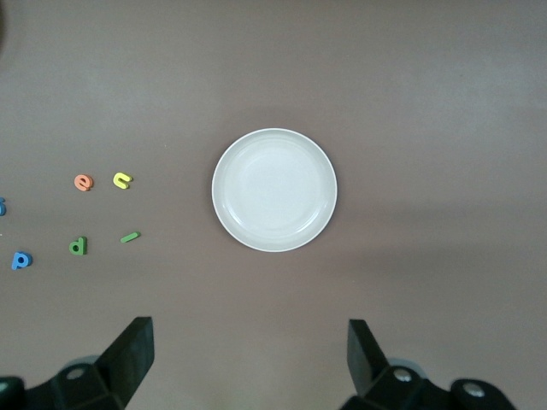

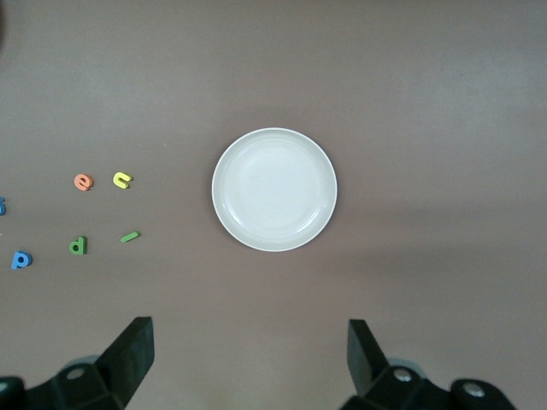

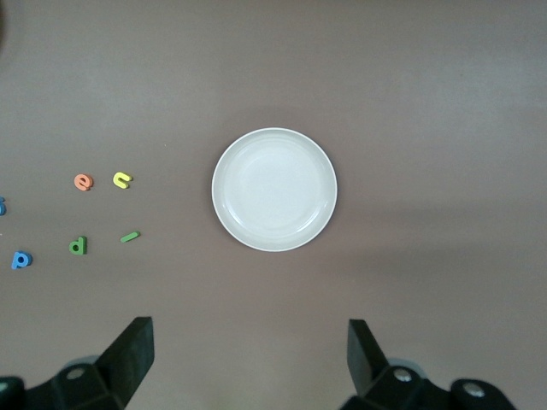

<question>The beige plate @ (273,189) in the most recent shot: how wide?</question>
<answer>19.9 cm.</answer>
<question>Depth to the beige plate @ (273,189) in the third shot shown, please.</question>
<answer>54.4 cm.</answer>
